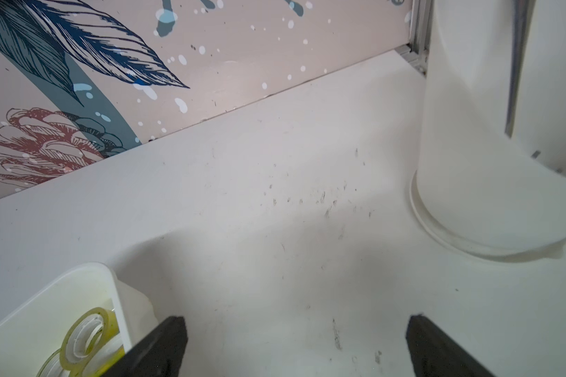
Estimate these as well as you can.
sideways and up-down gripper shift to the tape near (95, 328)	18.7 cm left, then 11.5 cm down
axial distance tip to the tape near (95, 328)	7.9 cm
